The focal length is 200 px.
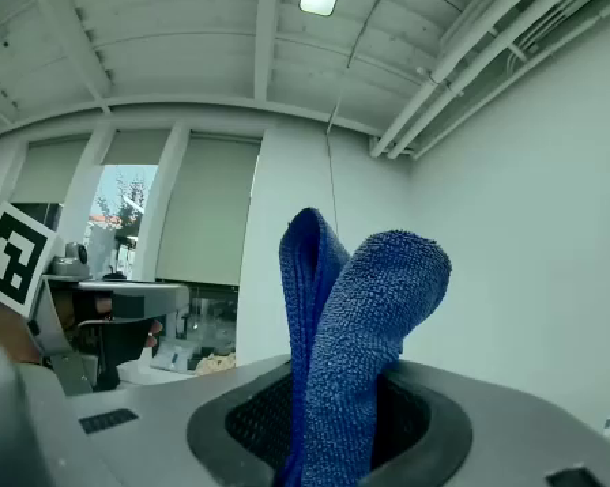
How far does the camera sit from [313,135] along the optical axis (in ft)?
6.56

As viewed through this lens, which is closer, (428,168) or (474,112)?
(474,112)

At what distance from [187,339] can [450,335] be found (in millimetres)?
2218

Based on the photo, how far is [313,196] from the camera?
1.84m

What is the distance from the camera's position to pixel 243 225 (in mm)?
1828

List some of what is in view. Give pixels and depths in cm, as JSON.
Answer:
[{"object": "blue cloth", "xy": [346, 392], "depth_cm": 6.3}]

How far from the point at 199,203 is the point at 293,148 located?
1.01 m

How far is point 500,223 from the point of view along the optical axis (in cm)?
101.4

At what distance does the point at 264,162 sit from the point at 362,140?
3.625ft

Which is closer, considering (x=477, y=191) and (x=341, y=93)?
(x=477, y=191)

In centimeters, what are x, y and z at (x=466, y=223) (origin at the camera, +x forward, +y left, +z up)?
(131.7, -124.3, 17.4)

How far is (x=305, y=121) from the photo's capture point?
202.3 centimetres

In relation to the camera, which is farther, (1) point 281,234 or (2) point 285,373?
(1) point 281,234

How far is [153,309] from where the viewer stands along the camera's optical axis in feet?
0.55

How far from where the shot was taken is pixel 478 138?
121.5 centimetres

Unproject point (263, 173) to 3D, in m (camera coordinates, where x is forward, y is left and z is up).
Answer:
(1.798, 0.373, 0.620)

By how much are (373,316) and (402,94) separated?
228.1 cm

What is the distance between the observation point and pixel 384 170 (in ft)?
6.79
